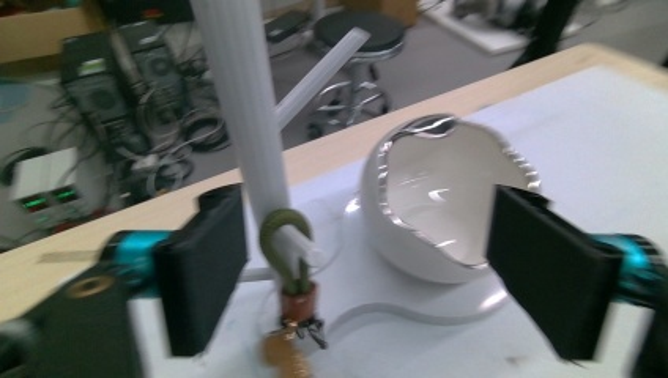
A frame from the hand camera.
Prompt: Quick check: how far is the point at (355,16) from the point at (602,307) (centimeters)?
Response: Approximately 133.7 cm.

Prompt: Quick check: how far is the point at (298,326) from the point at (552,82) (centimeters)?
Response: Approximately 53.2 cm.

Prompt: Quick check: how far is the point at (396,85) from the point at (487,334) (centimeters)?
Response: Approximately 168.1 cm.

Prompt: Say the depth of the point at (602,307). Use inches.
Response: Approximately 2.6 in.

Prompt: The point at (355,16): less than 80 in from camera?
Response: Yes.

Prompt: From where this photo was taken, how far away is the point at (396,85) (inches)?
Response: Approximately 70.9 in.

